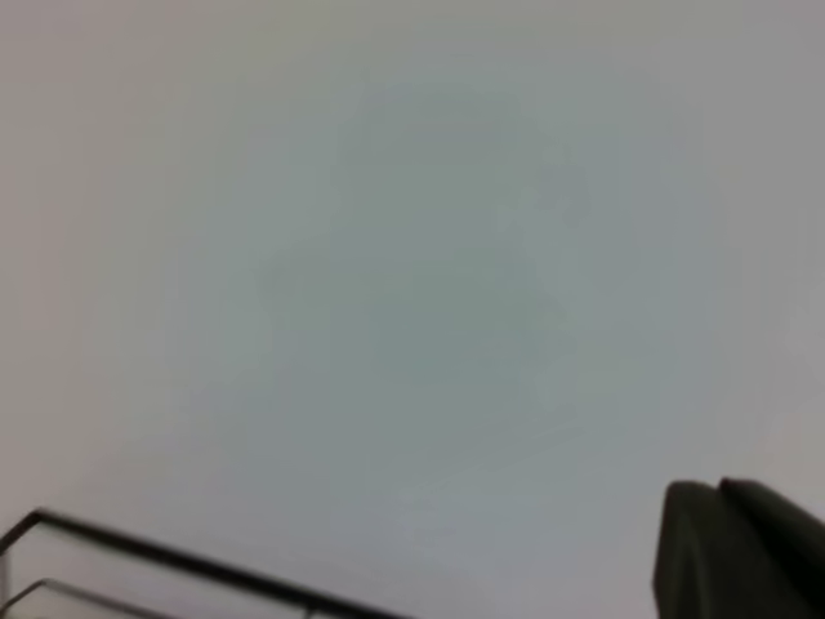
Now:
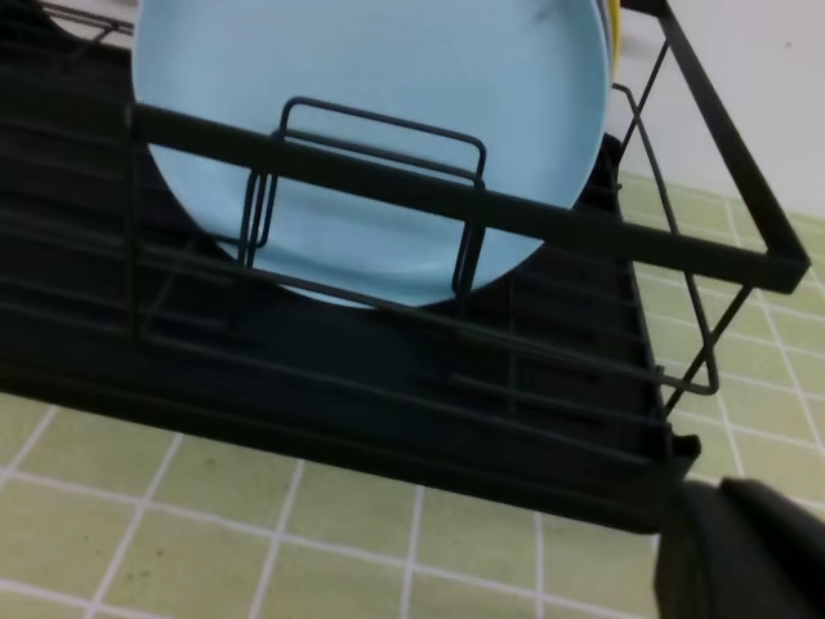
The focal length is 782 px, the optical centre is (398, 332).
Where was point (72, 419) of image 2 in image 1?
out of view
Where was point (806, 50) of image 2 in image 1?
out of view
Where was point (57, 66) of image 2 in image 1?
out of view
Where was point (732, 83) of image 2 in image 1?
out of view
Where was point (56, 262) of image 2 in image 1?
out of view
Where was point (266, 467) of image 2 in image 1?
out of view
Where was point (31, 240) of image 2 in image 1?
out of view
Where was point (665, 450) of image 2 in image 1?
out of view
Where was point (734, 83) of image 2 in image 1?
out of view
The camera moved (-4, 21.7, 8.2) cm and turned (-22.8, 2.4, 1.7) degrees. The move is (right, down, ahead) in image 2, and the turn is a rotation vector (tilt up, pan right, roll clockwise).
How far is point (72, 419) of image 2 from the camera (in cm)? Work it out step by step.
In image 1: out of view, so can't triangulate
Depth ≈ 30.7 cm
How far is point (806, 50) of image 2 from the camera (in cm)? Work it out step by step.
In image 1: out of view, so can't triangulate
Depth ≈ 51.1 cm
